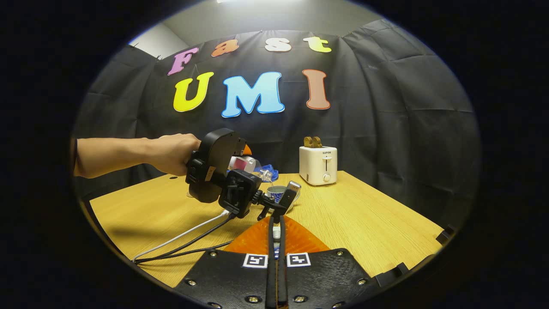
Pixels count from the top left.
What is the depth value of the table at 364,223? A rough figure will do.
I'd estimate 23 cm.
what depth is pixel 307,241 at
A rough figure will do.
The camera is 9 cm from pixel 307,241.
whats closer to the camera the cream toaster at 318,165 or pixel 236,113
The cream toaster at 318,165 is nearer.
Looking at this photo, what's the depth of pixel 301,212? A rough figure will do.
Somewhere near 34 cm.
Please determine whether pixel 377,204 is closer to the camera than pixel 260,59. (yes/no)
Yes.
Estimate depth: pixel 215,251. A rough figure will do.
Estimated at 6 cm.
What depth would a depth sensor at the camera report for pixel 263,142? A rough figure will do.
74 cm from the camera.
